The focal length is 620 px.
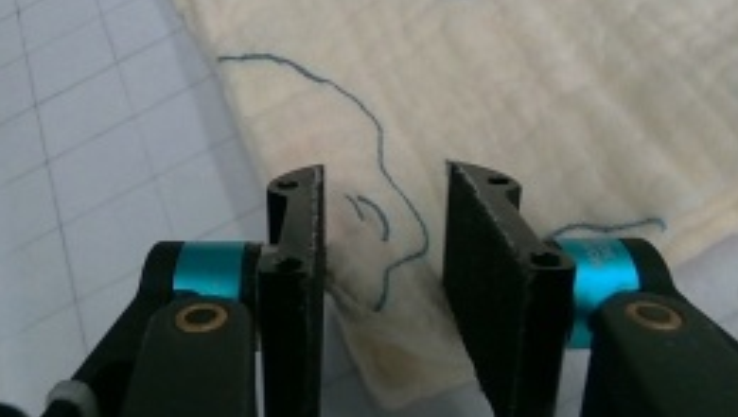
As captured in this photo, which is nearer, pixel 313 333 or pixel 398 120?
pixel 313 333

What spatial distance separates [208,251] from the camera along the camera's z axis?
0.274 ft

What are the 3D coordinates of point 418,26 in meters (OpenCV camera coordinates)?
(0.010, -0.039, 0.133)

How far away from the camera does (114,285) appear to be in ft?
0.41

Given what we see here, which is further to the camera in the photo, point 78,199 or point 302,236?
point 78,199

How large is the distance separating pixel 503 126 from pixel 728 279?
45 mm

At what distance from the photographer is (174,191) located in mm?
132

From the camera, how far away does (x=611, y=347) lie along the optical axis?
0.07 meters

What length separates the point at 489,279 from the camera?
0.08m

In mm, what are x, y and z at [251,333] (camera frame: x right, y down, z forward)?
(-13, 13, 65)

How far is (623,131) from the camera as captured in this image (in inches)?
4.54

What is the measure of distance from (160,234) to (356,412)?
0.183ft

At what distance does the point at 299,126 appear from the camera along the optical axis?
12.7 cm

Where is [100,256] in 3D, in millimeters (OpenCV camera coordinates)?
(-57, 10, 128)

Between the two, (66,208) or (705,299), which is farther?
(66,208)

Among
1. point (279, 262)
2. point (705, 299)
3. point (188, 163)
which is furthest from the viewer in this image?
point (188, 163)

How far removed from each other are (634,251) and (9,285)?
0.401 ft

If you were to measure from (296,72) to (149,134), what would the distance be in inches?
1.49

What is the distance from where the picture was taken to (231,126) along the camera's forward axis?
137 millimetres

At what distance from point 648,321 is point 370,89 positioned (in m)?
0.08

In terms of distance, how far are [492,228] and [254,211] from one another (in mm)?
61

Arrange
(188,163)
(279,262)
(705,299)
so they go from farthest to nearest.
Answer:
(188,163)
(705,299)
(279,262)

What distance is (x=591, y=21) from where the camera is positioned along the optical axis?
0.13 m
